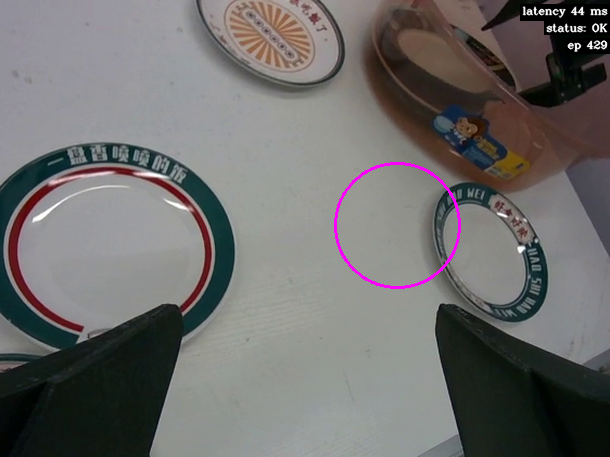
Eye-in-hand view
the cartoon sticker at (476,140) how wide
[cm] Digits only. 4.6
